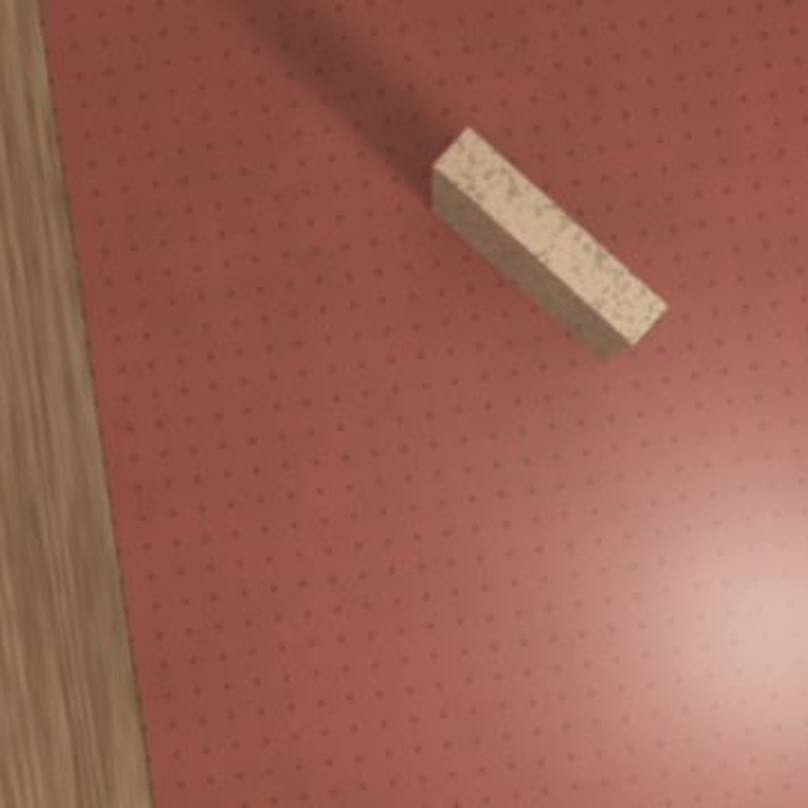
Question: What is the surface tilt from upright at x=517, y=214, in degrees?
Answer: 90 deg

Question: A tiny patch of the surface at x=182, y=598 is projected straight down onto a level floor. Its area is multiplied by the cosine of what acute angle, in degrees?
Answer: 0 deg

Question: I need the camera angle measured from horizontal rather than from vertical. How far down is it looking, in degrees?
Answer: 89 deg

